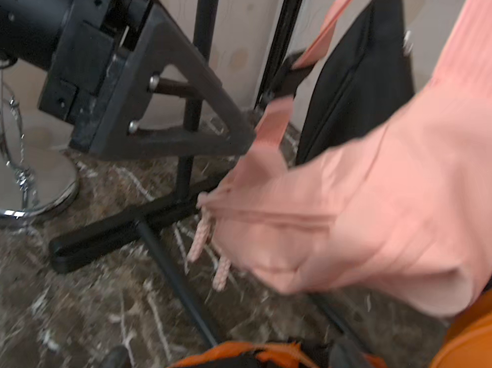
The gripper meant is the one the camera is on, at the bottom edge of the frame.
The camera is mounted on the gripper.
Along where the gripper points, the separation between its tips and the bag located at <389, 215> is 3 inches.
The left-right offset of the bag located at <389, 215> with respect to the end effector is 3 inches right.
